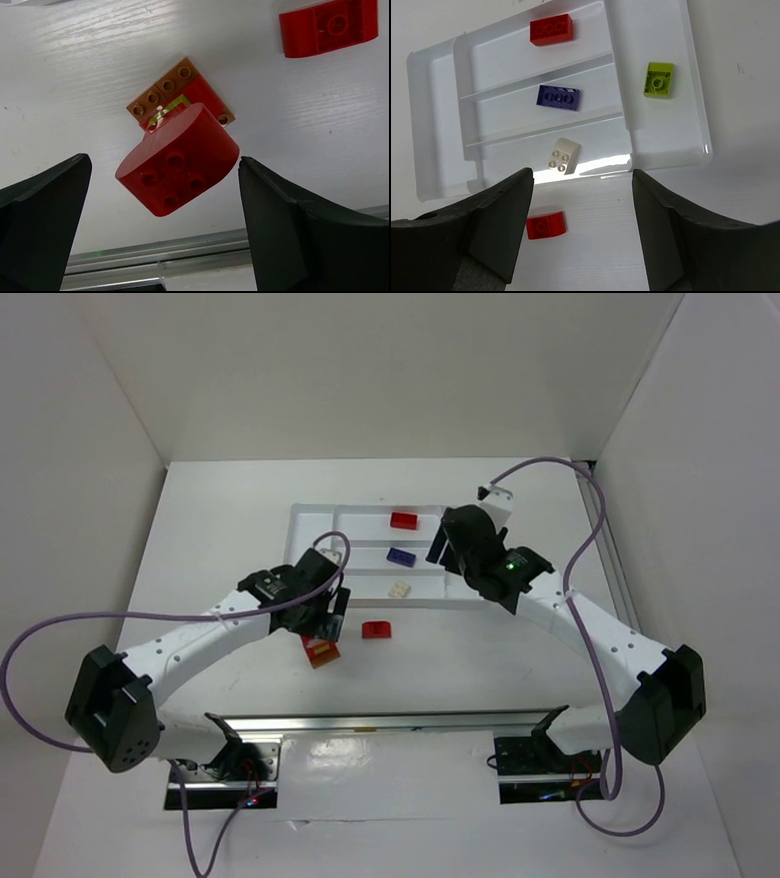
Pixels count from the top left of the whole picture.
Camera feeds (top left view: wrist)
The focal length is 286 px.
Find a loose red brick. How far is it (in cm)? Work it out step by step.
Location: (329, 23)
Opposite edges: (325, 3), (338, 48)
Span in pixels = √((338 - 325)² + (48 - 3)²) = 47 px
Actual span ≈ 3.2 cm
Depth = focal length × actual span / span in pixels = 286 × 3.2 / 47 = 19.5 cm
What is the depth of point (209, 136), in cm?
13.5
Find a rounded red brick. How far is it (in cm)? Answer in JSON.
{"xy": [177, 159], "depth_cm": 13.5}
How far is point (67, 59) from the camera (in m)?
0.23
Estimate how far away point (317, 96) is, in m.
0.23
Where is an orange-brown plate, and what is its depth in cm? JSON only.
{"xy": [158, 95], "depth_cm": 22.8}
